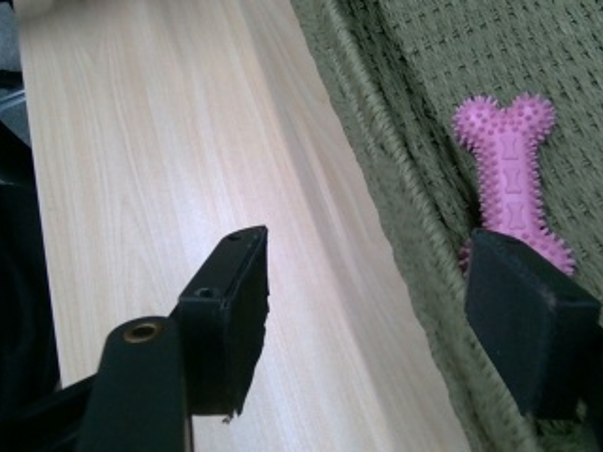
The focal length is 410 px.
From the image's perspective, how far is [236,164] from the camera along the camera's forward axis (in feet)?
0.993

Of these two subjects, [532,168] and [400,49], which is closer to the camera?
[532,168]

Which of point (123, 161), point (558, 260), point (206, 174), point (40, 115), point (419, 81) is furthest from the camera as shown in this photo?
point (40, 115)

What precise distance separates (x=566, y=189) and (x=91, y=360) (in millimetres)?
327

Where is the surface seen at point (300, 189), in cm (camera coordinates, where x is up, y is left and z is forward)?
(2.5, 0.0, 28.5)

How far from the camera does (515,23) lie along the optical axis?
0.279 m

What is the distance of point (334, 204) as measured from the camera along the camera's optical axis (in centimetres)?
27.6

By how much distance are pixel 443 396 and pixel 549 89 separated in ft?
0.682

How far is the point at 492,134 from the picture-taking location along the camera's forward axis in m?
0.231

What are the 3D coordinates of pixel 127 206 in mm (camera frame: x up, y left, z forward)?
(15, 129, 313)

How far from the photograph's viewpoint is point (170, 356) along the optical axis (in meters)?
0.063

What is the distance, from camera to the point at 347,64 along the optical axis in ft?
0.554

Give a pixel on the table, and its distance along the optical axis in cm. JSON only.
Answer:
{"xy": [164, 189], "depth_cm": 31.0}

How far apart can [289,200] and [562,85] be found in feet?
0.648

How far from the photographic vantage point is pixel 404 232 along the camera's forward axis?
0.211m

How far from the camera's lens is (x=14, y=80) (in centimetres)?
136.9

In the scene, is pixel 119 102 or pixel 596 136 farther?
pixel 119 102

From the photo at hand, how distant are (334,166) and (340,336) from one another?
0.374 ft

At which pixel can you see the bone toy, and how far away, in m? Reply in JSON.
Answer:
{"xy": [513, 177], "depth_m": 0.220}
